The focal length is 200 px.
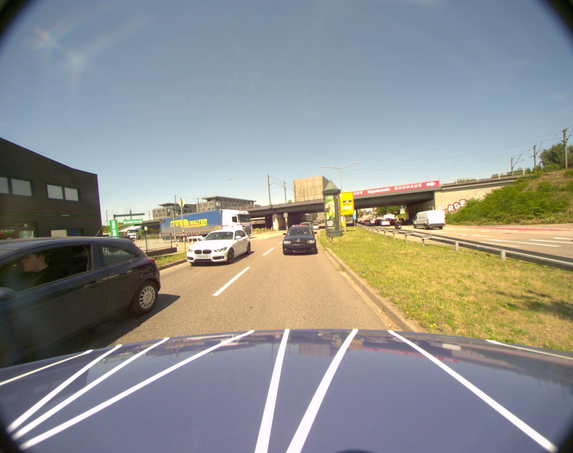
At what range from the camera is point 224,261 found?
7.86 metres

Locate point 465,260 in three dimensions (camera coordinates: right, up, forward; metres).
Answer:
(6.36, -1.14, 7.20)

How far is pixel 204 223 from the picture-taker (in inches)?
1091

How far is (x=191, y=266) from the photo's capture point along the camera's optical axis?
809 cm

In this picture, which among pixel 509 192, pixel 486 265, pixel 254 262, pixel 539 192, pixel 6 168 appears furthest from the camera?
pixel 509 192

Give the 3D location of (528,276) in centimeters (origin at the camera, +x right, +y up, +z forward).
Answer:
(605, -119, 506)

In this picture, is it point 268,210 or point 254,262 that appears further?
point 268,210

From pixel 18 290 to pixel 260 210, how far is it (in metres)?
56.8

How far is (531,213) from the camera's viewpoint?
24.0 meters

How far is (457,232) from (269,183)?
1613 inches

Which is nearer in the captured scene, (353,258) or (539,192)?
(353,258)

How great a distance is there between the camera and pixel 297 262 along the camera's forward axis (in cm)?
871

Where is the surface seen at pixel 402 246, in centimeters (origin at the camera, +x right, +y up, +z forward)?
(637, -101, 1121)

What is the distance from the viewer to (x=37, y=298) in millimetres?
2368

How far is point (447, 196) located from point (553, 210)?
13279mm

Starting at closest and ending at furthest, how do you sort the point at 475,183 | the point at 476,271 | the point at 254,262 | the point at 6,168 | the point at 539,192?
1. the point at 476,271
2. the point at 254,262
3. the point at 6,168
4. the point at 539,192
5. the point at 475,183

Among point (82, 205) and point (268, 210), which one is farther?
point (268, 210)

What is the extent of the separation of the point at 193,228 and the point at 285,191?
38639mm

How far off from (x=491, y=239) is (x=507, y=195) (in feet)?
70.2

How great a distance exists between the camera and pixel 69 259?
8.72 ft

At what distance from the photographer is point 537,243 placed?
37.9 feet

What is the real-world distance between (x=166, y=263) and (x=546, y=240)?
21309mm

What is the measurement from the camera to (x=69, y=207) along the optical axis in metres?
16.1
